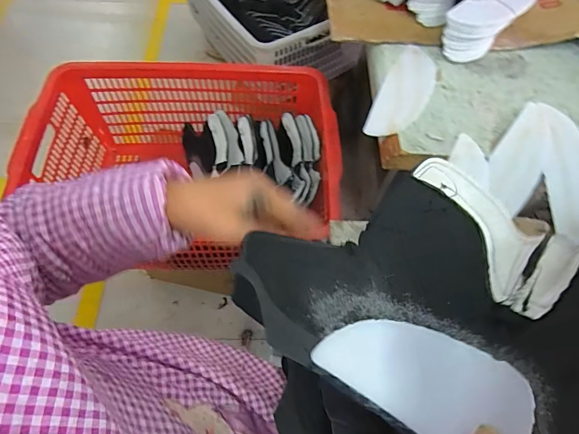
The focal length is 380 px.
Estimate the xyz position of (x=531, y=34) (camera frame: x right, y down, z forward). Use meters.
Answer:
(0.423, -0.320, 0.670)

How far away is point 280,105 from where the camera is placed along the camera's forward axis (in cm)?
88.2

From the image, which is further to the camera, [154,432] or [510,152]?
[510,152]

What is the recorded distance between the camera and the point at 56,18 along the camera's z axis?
171.2 centimetres

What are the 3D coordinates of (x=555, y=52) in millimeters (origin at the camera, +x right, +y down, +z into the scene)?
(457, -282, 659)

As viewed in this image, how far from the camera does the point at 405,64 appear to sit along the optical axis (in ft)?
2.026

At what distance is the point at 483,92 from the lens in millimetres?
605

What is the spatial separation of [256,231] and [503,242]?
19.7 centimetres

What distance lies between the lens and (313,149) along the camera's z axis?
0.783m

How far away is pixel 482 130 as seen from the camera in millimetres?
560

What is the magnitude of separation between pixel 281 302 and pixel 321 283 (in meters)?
0.035

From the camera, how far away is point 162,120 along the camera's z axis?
92.7cm

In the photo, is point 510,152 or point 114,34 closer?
point 510,152

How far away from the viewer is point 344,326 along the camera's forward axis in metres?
0.288

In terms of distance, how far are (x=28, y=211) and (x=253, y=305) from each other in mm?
866

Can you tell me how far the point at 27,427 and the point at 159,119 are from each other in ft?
2.750

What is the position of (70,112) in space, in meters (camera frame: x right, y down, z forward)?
(-0.472, -0.225, 0.807)

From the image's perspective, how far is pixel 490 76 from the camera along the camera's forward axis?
62.5 centimetres

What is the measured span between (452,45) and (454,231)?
453 mm

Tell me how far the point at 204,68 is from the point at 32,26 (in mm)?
1426

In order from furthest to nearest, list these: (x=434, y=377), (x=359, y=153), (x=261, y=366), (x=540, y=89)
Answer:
(x=359, y=153) → (x=540, y=89) → (x=261, y=366) → (x=434, y=377)

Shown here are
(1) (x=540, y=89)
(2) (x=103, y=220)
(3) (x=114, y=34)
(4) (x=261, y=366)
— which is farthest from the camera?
(3) (x=114, y=34)

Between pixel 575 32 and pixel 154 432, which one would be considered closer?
pixel 154 432
